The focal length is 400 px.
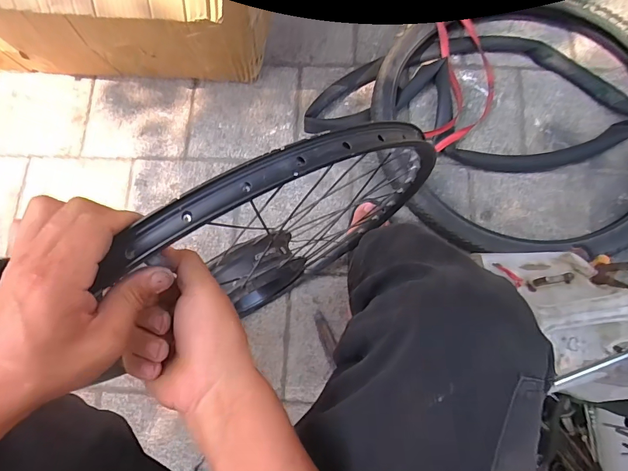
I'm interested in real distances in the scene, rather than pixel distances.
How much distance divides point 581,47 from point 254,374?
1.01 metres

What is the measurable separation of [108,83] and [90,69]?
68 mm

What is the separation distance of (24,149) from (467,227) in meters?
0.99

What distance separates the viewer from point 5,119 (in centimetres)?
89.3

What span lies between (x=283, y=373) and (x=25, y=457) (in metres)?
0.51

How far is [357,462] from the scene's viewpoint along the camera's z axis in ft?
1.02

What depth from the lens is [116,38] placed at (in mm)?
755

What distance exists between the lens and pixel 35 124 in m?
0.89

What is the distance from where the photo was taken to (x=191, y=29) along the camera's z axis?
2.420ft

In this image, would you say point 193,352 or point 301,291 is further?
point 301,291

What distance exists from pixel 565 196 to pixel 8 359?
938 mm

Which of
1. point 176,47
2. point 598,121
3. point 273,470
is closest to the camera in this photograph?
point 273,470

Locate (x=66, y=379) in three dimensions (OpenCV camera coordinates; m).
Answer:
(-0.156, 0.091, 0.239)

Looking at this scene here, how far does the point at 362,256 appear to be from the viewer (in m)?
0.64

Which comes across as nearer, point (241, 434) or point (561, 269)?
point (241, 434)

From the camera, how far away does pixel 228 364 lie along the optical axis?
0.30 metres

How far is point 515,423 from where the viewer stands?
296mm

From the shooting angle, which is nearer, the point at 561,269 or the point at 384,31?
the point at 561,269

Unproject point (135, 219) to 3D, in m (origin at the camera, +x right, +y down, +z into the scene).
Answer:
(-0.126, -0.011, 0.270)

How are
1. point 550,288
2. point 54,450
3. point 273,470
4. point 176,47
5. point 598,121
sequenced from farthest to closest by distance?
point 598,121 → point 176,47 → point 550,288 → point 54,450 → point 273,470

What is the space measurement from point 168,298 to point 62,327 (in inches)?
3.62

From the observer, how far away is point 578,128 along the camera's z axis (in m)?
0.87

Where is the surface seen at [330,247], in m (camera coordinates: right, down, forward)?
(0.029, 0.022, 0.744)
